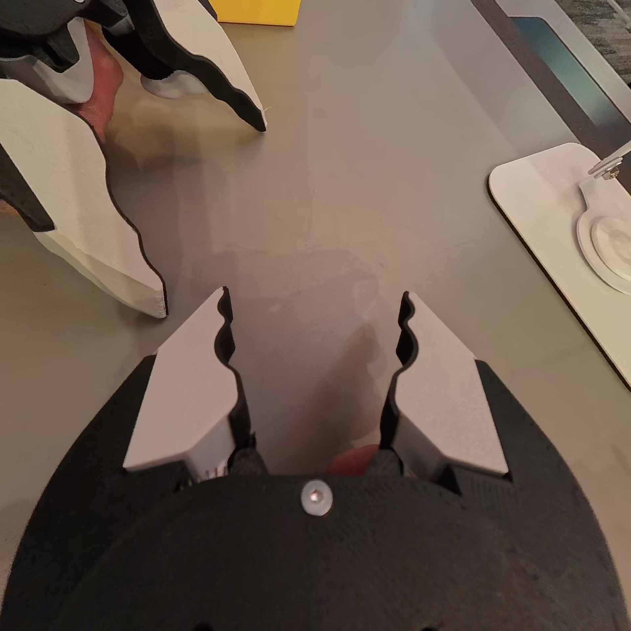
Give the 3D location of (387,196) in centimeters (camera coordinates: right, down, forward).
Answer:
(5.5, -9.0, 20.1)

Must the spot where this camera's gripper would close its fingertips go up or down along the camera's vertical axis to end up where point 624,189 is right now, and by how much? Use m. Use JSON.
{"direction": "up", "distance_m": 0.113}

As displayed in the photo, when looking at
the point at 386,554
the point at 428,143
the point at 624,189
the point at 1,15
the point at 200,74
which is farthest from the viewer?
the point at 624,189

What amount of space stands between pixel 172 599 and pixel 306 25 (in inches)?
14.37

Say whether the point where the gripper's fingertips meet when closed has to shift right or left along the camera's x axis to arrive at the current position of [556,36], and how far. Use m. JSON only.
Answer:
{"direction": "right", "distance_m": 0.318}

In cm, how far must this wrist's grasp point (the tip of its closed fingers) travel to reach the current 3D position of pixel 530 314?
16.6

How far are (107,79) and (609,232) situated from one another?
373 mm

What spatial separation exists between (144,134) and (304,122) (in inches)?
4.39

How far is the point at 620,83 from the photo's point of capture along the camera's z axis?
35.3 centimetres

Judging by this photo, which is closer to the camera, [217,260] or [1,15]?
[1,15]

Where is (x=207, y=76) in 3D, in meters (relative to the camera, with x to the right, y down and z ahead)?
(-0.059, -0.129, 0.143)

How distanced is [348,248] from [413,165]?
0.10m

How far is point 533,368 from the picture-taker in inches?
7.18

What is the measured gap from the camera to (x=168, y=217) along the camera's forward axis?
15.7 centimetres

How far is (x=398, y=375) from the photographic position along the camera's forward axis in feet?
0.27

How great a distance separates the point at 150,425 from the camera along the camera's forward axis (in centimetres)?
6.6

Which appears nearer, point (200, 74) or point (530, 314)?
point (200, 74)

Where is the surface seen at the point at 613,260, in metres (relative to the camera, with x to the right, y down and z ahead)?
(0.247, -0.045, 0.220)

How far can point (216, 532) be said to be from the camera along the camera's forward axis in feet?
0.15

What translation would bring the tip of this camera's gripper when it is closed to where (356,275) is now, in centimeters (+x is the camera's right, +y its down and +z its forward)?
(2.7, -1.2, 2.1)

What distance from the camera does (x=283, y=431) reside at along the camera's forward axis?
0.14 metres

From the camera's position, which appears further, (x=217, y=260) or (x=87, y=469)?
(x=217, y=260)

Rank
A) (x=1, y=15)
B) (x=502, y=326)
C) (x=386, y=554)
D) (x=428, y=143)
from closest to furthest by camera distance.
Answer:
(x=386, y=554) → (x=1, y=15) → (x=502, y=326) → (x=428, y=143)

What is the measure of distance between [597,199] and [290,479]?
359 mm

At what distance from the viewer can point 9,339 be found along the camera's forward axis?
0.399 ft

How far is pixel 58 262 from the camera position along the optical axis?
13.6cm

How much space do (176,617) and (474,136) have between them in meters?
0.34
